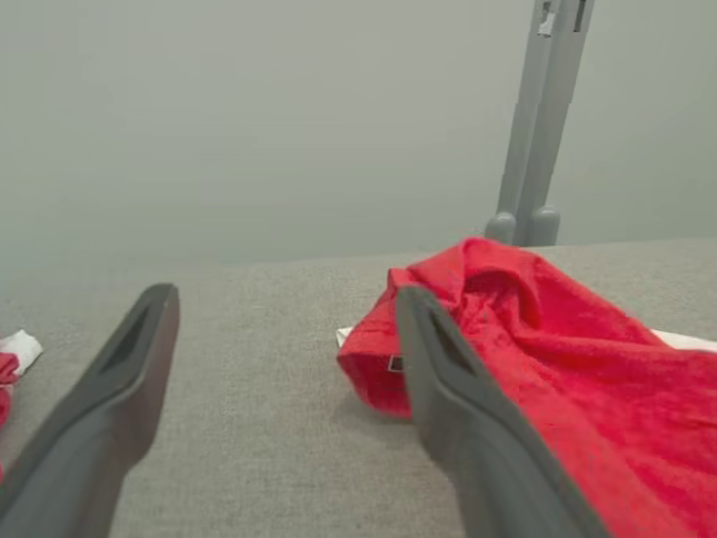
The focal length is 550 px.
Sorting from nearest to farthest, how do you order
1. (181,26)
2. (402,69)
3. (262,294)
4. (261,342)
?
(261,342)
(262,294)
(181,26)
(402,69)

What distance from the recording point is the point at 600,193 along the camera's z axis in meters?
0.784

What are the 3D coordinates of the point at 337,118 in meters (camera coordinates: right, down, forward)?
(-0.027, -0.180, 0.653)

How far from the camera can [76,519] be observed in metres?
0.059

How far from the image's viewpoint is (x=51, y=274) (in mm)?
681

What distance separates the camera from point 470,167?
722mm

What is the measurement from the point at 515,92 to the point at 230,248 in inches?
15.80

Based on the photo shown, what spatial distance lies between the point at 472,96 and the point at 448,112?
1.30 inches

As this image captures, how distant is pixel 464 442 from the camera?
0.080 metres

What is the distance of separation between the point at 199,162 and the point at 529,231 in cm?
45.5

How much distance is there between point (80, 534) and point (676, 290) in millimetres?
407

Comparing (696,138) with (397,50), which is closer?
(397,50)

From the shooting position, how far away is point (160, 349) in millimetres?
86

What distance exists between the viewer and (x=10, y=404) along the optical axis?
26.9cm

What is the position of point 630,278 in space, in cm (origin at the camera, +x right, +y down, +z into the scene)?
(18.5, 0.7, 40.5)

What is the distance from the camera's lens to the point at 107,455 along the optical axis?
0.068 m

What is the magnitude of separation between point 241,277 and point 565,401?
0.800 feet

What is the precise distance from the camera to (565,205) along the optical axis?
30.91 inches

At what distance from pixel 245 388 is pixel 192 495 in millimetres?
68

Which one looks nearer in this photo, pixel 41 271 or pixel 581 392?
pixel 581 392

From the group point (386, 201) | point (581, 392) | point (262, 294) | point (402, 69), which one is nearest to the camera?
point (581, 392)

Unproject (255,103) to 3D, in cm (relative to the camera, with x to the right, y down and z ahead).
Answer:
(-12.1, -19.3, 62.3)

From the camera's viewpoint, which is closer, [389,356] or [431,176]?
[389,356]
